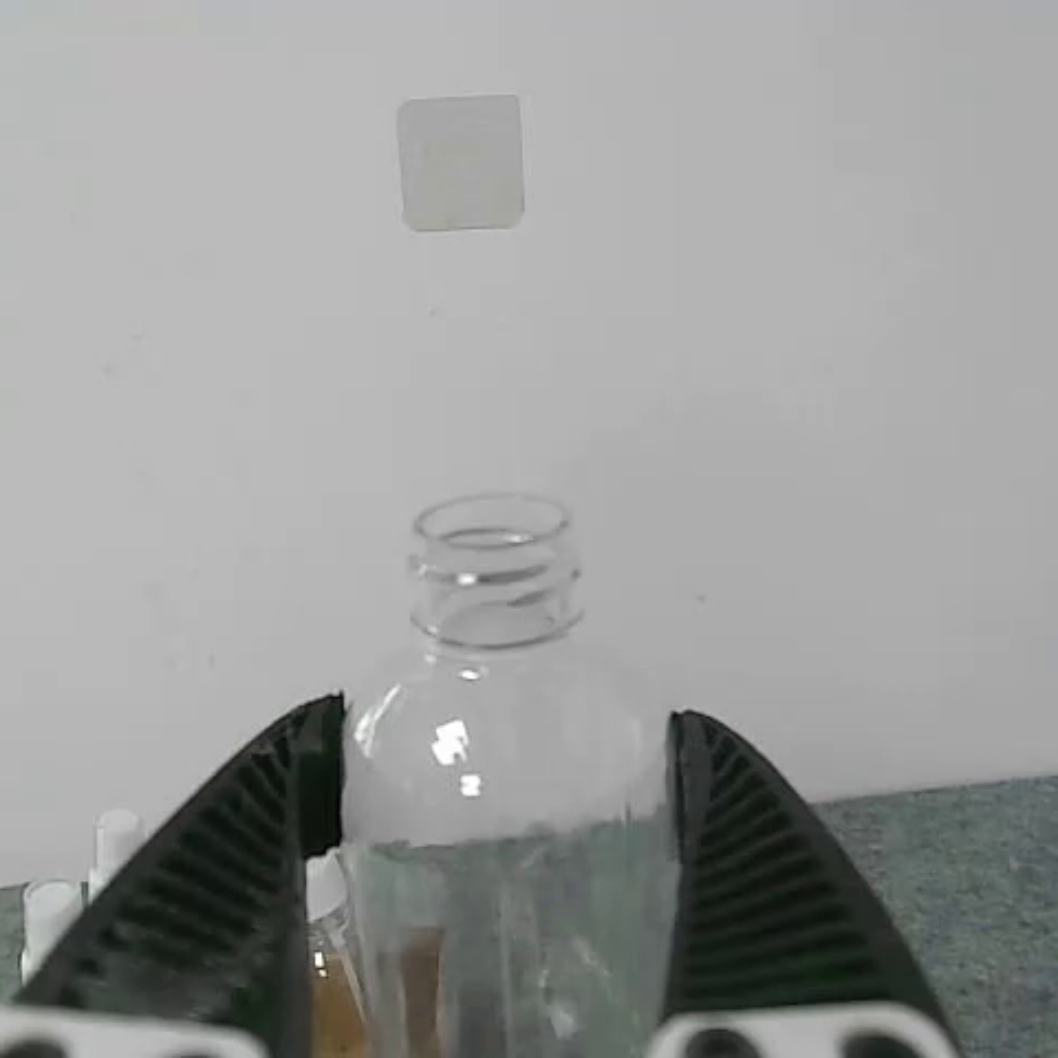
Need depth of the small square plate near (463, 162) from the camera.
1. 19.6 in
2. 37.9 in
1.
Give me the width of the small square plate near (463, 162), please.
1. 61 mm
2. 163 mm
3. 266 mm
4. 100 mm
1.
